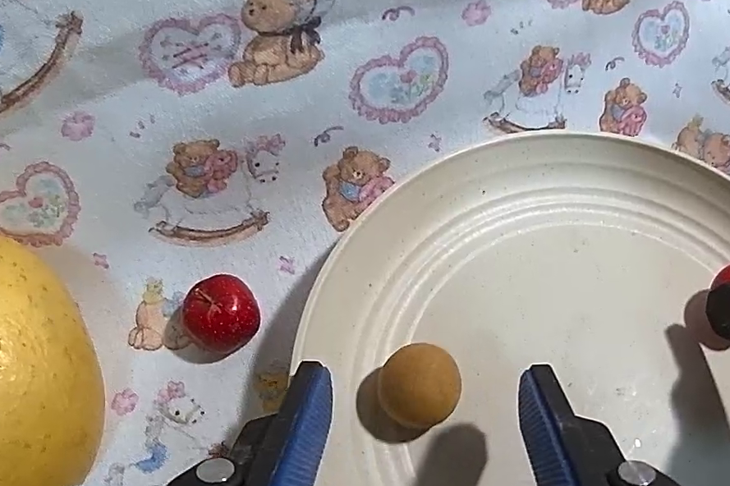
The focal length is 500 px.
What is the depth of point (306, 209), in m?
0.181
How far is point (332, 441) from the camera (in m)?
0.122
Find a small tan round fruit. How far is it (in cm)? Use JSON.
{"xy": [420, 377], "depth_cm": 13.1}
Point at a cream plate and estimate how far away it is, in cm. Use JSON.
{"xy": [562, 250], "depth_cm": 17.7}
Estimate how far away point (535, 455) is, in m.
0.098
